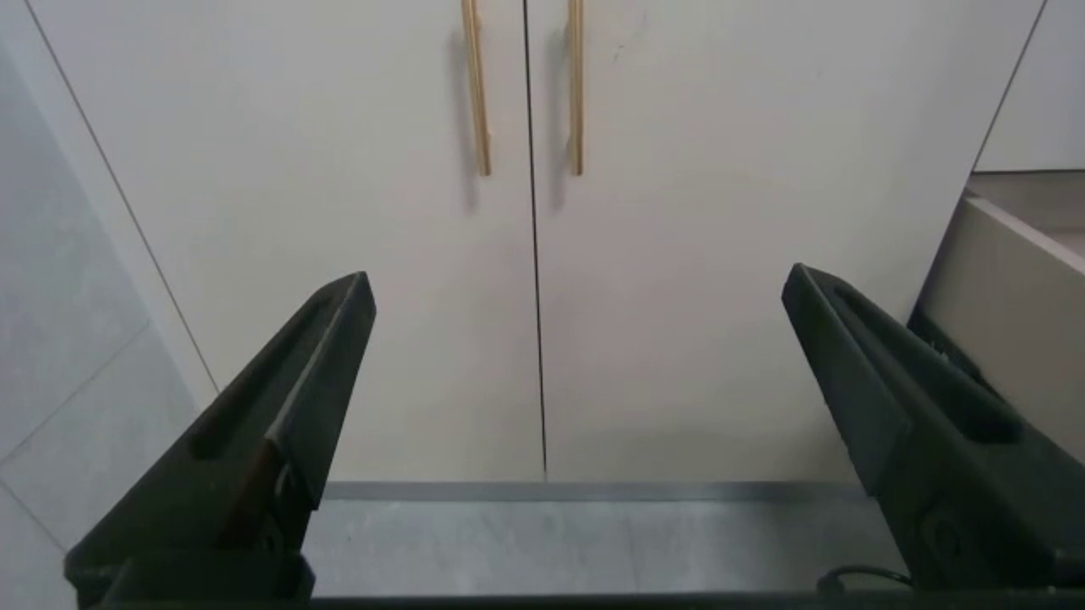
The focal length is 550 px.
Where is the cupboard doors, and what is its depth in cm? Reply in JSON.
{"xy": [712, 255], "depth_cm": 57.1}
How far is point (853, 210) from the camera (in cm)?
54.0
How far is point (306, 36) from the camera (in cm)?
45.9
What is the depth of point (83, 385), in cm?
55.1
